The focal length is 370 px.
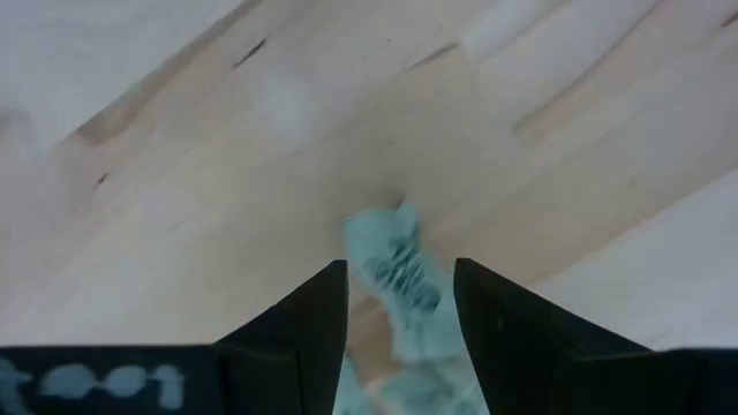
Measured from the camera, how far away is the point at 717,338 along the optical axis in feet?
0.445

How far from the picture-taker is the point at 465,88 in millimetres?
115

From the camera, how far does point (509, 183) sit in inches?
4.80

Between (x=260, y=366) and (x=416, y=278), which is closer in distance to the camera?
(x=260, y=366)

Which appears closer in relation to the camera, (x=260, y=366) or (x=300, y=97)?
(x=260, y=366)

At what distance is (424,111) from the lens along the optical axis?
116mm

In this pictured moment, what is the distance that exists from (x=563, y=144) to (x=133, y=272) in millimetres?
150

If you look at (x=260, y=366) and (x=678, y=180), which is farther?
(x=678, y=180)

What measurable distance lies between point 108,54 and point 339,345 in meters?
0.109

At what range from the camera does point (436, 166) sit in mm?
121

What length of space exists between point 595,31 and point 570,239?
6.5 centimetres

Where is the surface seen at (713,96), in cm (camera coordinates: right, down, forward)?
(10.7, -3.6, 11.6)

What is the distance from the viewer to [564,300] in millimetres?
132

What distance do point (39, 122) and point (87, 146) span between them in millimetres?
15

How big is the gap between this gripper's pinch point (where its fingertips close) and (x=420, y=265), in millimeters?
13

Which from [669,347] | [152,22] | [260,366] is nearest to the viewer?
[260,366]

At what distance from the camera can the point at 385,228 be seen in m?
0.119

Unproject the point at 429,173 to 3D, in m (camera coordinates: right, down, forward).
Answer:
(0.019, -0.012, 0.121)

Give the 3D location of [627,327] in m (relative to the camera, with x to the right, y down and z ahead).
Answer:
(0.093, 0.042, 0.135)

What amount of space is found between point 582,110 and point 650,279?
6.6 cm

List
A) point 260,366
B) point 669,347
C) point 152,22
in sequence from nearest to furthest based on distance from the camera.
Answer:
point 260,366, point 152,22, point 669,347

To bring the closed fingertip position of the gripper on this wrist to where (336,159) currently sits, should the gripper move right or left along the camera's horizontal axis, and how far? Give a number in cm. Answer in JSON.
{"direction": "left", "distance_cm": 2.2}

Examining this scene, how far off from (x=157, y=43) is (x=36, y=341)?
0.115 meters

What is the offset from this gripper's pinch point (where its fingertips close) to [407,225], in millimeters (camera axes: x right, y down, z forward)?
(2, -15, 13)

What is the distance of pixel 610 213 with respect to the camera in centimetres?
12.5

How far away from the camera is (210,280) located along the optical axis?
0.129 meters

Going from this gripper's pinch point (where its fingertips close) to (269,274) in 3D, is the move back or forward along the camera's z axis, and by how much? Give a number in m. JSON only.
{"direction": "forward", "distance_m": 0.019}
